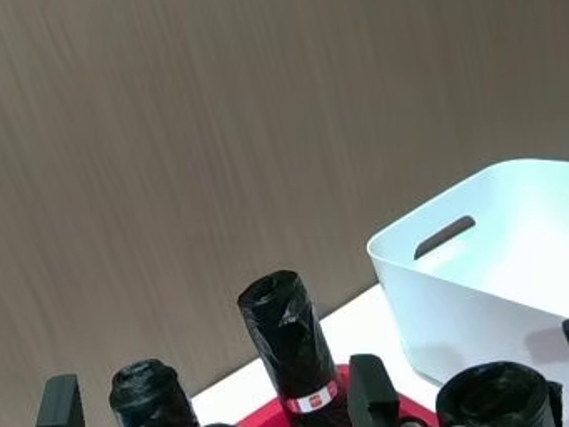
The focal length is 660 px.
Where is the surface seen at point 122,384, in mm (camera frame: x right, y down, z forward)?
(-91, 96, 368)

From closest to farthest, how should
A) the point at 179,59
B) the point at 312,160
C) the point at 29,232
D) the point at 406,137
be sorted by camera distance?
the point at 29,232
the point at 179,59
the point at 312,160
the point at 406,137

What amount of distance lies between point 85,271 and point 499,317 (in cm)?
31.4

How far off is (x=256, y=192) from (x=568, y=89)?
429mm

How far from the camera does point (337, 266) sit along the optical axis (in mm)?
685

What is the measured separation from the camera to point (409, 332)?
54.9 cm

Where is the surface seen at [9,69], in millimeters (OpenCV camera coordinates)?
(-208, -109, 471)

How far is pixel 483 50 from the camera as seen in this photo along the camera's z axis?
2.406 ft

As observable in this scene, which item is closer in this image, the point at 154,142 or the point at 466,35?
the point at 154,142

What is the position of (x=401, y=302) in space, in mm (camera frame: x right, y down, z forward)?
(88, 68, 532)

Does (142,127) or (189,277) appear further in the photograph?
(189,277)

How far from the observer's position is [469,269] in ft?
2.04

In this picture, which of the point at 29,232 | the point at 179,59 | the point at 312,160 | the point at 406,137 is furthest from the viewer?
the point at 406,137

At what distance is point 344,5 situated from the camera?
62.6 centimetres

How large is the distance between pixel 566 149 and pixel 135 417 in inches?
25.92

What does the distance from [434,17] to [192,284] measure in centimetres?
36.6

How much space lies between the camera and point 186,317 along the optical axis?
0.60 meters

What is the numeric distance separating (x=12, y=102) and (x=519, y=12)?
555mm

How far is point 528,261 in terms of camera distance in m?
0.64

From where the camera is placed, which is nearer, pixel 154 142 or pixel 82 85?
pixel 82 85

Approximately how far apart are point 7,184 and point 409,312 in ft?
1.07

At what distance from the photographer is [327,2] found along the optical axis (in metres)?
0.62

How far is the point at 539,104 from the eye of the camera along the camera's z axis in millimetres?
795
